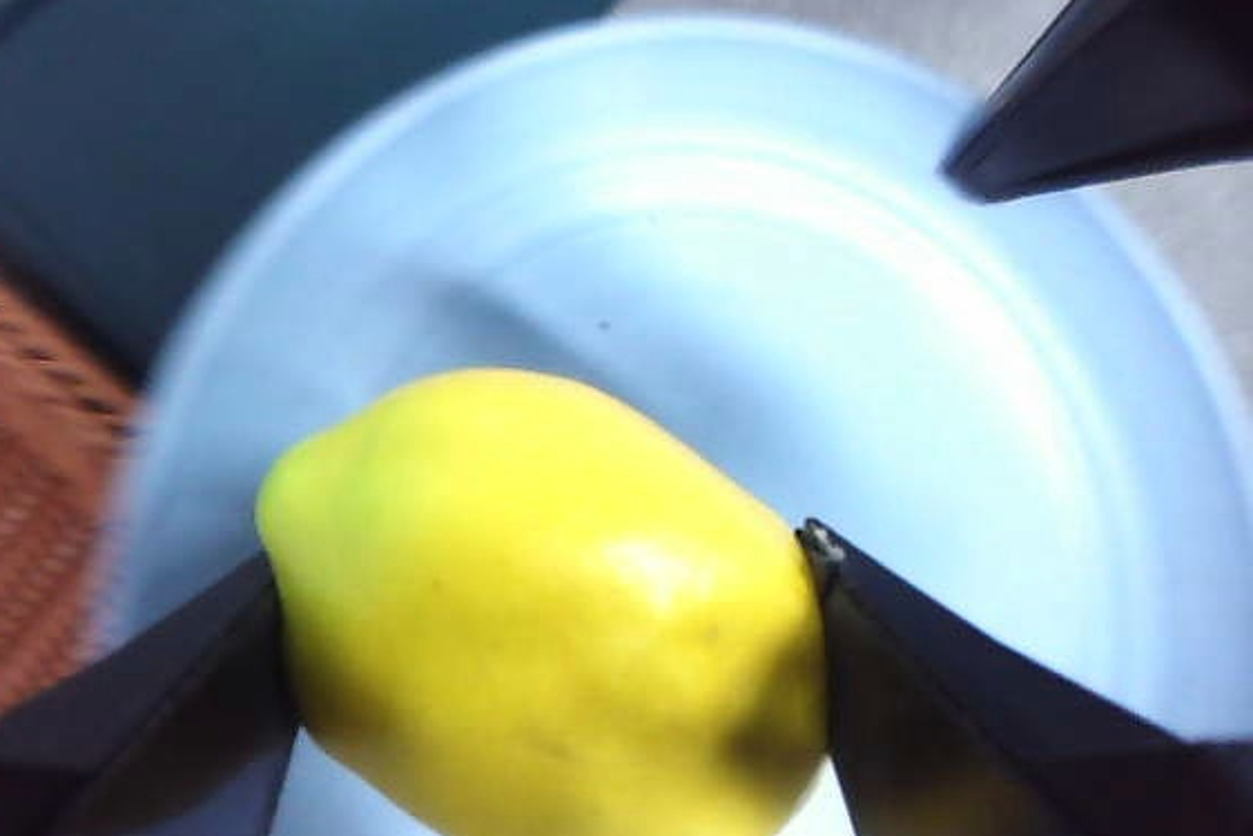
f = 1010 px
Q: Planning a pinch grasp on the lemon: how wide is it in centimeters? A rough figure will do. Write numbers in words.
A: seven centimetres
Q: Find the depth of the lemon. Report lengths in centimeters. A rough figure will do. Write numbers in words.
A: ten centimetres
